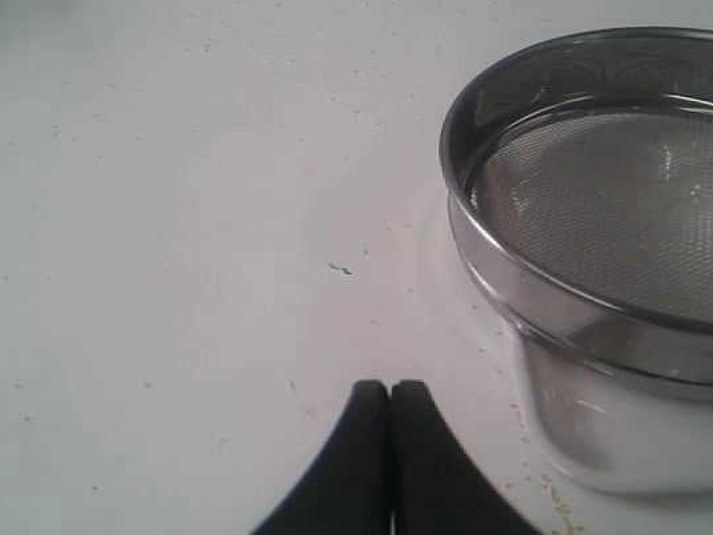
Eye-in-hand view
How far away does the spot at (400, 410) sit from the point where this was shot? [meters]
About 0.102 m
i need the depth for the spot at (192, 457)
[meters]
About 0.263 m
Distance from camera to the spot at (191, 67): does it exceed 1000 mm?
No
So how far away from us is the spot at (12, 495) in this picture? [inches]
About 10.3 in
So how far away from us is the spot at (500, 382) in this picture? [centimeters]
About 26.8 cm
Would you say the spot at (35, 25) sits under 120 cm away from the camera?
Yes
